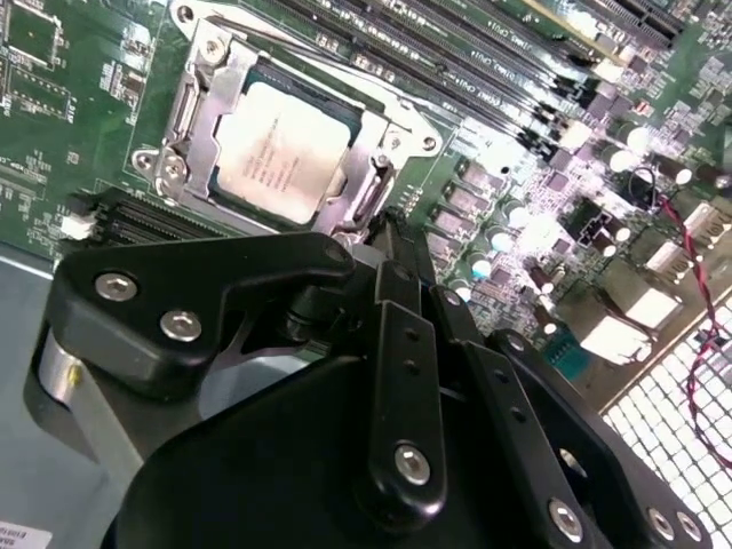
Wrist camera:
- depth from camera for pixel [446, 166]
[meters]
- Its depth is about 0.177 meters.
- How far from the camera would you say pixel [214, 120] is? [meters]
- I'd estimate 0.162 meters.
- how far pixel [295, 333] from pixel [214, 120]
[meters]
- About 0.093 meters.
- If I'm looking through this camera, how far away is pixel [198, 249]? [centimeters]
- Somewhere near 9.2 centimeters.
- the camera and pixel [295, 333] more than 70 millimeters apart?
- Yep.
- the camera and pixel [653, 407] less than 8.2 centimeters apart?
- Nope.
